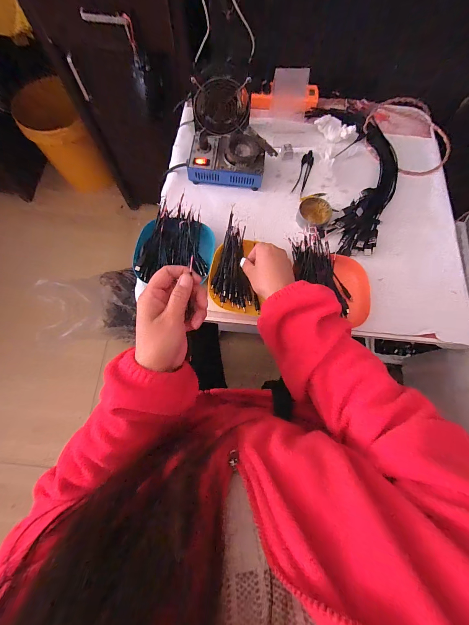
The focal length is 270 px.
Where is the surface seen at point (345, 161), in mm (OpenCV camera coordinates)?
(244, -331, 590)

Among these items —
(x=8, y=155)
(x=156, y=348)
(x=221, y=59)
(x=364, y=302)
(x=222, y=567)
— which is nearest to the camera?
(x=222, y=567)

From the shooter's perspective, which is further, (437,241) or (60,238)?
(60,238)

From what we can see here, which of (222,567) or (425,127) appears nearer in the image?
(222,567)

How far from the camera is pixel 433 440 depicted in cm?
26.0

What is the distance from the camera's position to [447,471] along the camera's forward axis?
0.739ft

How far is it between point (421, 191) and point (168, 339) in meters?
0.597

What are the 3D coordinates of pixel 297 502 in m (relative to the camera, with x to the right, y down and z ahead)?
(0.051, 0.152, 0.215)

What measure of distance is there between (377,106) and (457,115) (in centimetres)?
20.4

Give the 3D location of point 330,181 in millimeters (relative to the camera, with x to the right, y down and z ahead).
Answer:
(206, -279, 574)

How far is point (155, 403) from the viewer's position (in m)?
0.280

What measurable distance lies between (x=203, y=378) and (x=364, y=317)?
34.4 cm

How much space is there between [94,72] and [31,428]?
177.8 centimetres

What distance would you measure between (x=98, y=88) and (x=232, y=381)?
3.039 ft

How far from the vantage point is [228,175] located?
0.536 meters

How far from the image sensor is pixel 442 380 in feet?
1.700

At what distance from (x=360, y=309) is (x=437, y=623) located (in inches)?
15.00

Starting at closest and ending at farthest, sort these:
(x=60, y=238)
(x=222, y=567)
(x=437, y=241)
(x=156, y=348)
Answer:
(x=222, y=567), (x=156, y=348), (x=437, y=241), (x=60, y=238)

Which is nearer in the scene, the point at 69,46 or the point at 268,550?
the point at 268,550

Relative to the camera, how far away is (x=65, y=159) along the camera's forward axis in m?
1.131

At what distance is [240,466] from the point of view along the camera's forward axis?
26.1cm

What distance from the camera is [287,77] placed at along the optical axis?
1.821 ft

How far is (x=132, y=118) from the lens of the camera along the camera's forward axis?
780 millimetres
